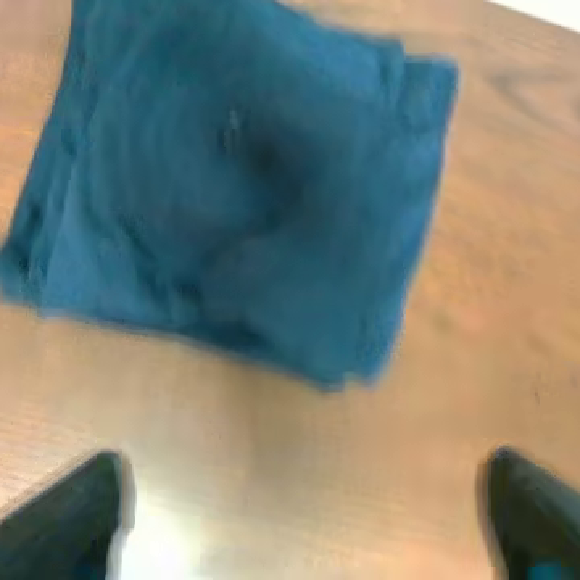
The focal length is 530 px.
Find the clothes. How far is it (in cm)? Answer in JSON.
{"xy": [231, 192], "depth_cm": 31.8}
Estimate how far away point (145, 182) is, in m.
0.320
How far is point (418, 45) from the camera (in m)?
0.485
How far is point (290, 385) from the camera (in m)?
0.382
